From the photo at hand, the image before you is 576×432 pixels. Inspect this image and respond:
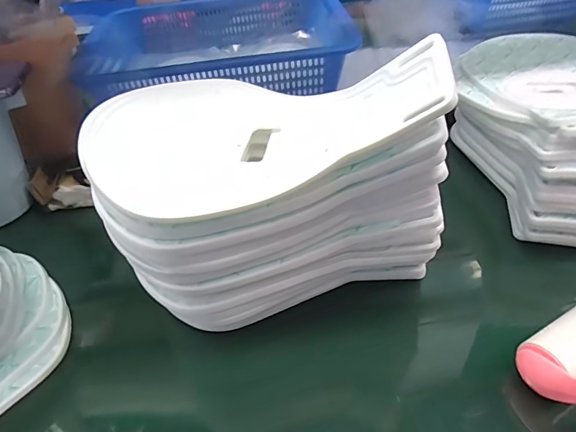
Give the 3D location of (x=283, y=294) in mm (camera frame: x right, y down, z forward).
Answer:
(-4, 67, 374)

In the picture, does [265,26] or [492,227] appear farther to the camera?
[265,26]

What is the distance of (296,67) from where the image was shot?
58.3cm

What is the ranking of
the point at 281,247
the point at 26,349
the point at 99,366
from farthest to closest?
the point at 99,366
the point at 26,349
the point at 281,247

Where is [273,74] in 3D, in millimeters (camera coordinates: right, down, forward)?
(-20, -191, 586)

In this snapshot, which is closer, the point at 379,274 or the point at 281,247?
the point at 281,247

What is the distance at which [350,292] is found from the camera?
16.82 inches

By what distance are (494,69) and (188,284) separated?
0.425 meters

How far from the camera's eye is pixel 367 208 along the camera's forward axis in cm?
31.6

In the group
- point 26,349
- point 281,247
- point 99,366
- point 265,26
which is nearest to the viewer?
point 281,247

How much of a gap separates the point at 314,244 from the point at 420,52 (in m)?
0.154

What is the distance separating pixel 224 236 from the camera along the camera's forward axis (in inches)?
11.47

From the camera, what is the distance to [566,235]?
409 mm

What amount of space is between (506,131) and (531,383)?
0.252 meters

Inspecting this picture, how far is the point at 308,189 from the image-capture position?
29.2cm

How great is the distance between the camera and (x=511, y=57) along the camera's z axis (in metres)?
0.517

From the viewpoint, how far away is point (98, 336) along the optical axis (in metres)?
0.705

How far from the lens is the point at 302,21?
2.553 feet

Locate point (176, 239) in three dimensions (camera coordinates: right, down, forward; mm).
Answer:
(-73, 15, 282)

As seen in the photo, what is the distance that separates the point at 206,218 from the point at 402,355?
0.920 feet

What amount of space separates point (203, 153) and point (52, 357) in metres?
0.228

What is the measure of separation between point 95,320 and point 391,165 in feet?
1.990

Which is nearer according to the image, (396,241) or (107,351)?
(396,241)
